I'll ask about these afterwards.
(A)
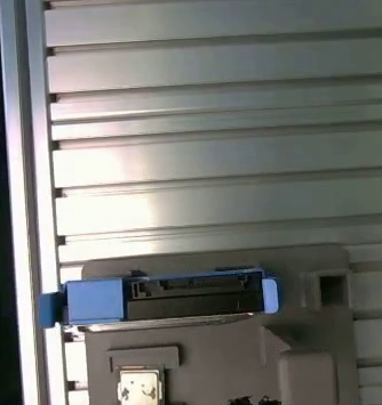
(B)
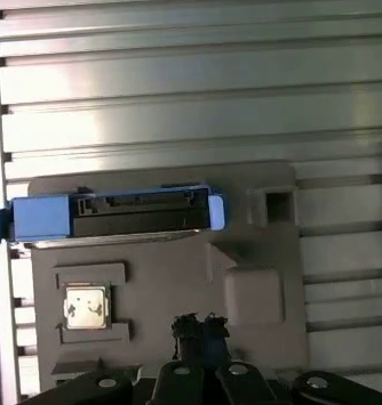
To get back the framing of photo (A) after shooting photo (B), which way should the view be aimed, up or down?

up

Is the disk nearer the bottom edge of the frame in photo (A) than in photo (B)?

yes

